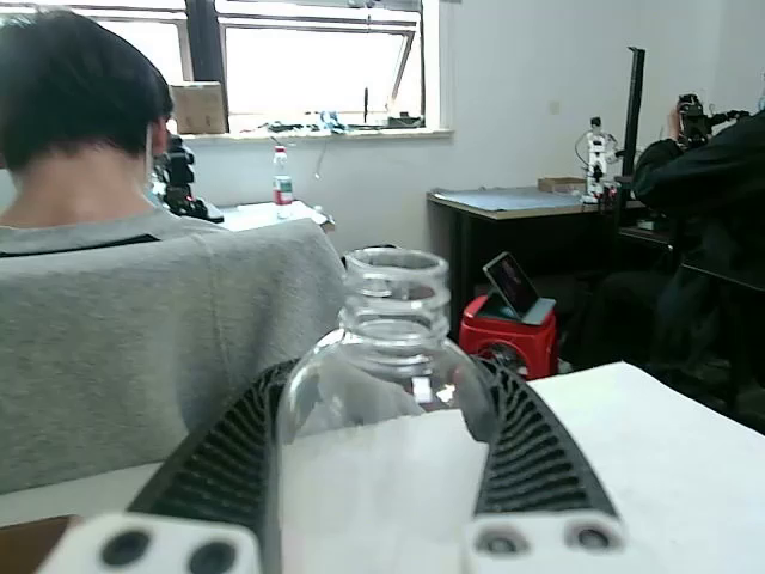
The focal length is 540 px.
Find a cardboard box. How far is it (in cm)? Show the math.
Position in the image: (200, 110)
Opposite edges: (198, 83), (198, 133)
Apparent size = 133 - 83 = 50 px
Physical size ≈ 20.3 cm
Depth = focal length · physical size / apparent size = 540 · 20.3 / 50 = 219.2 cm
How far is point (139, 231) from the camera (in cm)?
48.0
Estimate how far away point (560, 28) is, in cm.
288.0
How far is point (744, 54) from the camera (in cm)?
298.1
